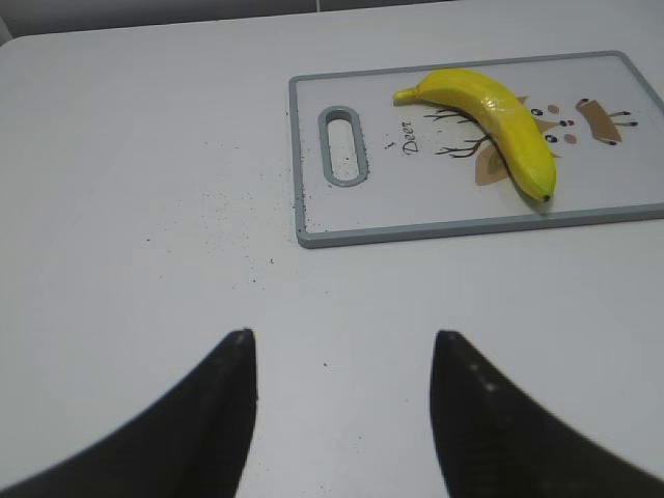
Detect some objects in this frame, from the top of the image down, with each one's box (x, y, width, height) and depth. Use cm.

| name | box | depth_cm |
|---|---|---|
| gray cutting board | [289, 52, 375, 196] | 43.7 |
| yellow banana | [393, 68, 163, 133] | 40.3 |

